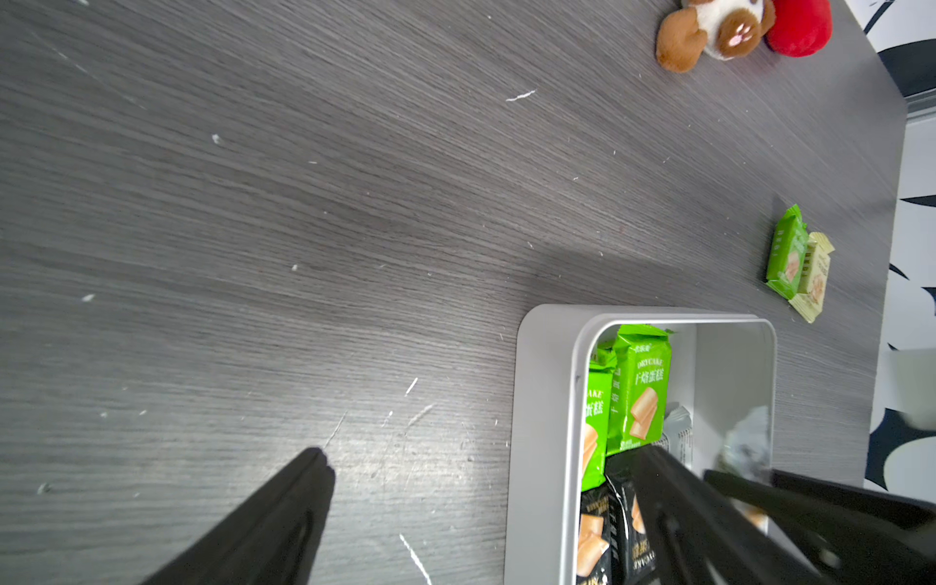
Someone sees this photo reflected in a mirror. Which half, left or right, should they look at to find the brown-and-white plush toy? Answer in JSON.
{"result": "left"}
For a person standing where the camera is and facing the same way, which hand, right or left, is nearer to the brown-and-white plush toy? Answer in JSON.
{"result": "right"}
